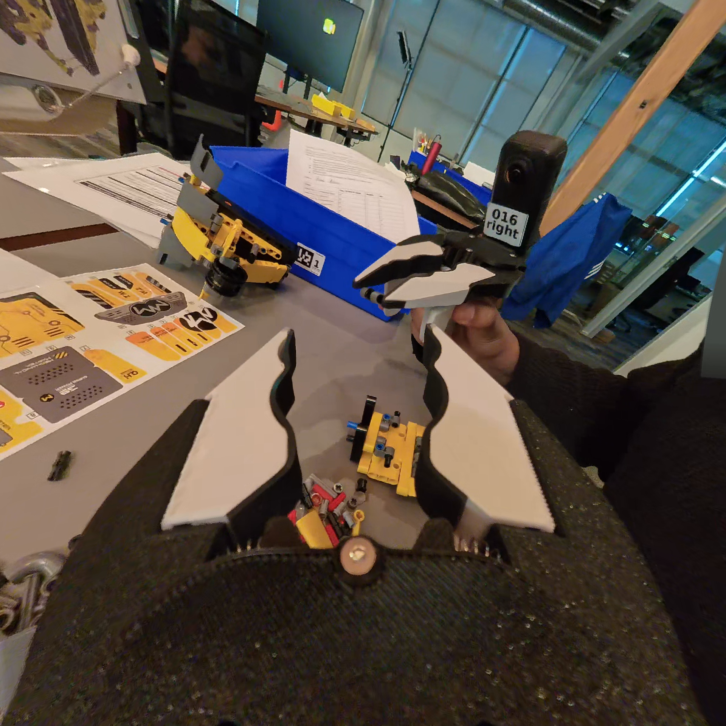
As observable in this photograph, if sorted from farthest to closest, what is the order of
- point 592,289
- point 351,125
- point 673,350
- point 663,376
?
point 592,289 > point 351,125 > point 673,350 > point 663,376

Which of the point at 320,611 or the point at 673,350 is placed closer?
the point at 320,611

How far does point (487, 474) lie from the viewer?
7.1 cm

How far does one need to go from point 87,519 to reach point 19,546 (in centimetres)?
2.4

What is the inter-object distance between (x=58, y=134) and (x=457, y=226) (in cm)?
156.4

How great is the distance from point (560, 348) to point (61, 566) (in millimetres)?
3374

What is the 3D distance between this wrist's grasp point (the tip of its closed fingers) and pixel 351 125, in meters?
4.275

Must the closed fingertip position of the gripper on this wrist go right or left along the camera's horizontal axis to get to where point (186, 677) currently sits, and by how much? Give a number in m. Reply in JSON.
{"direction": "left", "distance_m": 0.023}

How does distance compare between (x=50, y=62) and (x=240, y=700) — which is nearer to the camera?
(x=240, y=700)

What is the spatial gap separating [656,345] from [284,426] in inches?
131.94

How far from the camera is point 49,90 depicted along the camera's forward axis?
165mm

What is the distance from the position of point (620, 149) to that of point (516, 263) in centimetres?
271.8

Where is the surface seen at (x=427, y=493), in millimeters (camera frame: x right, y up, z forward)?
(16, -31, 73)

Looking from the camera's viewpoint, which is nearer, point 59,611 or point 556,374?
point 59,611

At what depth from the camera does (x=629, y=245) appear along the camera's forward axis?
162.60 inches

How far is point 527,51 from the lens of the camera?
481.2 centimetres

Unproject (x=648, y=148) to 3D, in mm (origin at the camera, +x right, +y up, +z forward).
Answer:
(4026, 3022, 4298)

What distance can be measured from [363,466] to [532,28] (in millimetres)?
7272

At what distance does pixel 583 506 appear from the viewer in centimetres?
6.4

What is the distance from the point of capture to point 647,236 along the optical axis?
405.0 cm

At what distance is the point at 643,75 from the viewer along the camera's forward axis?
6.136 ft

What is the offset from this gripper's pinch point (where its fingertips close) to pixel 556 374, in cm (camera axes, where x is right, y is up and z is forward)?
(21.5, -2.8, 18.6)

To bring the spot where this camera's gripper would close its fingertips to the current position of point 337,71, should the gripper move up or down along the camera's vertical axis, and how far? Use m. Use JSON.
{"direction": "up", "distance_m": 4.360}

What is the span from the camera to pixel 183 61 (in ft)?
4.568

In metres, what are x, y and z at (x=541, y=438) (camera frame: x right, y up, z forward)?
(0.047, -0.020, 0.080)

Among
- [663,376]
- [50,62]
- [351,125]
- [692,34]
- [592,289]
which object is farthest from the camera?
[592,289]

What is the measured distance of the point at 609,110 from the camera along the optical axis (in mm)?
4294
